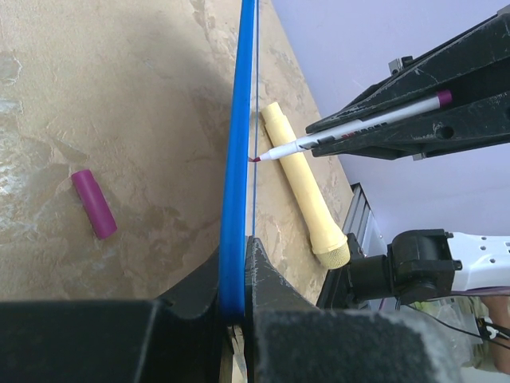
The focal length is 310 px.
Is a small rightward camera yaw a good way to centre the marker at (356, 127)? Yes.
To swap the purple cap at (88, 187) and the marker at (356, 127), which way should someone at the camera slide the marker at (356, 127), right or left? Left.
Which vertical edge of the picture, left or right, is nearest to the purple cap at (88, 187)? Left.
